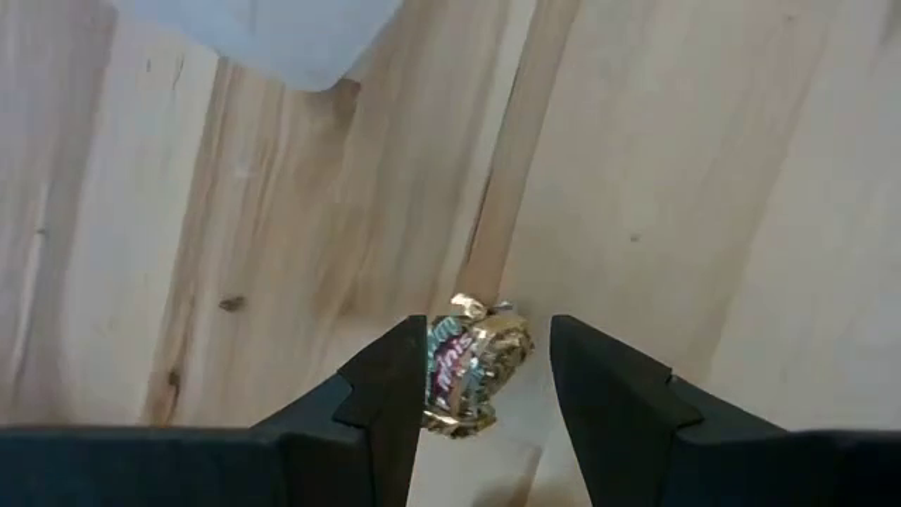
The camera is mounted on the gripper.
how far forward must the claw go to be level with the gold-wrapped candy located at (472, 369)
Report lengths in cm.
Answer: 1.4
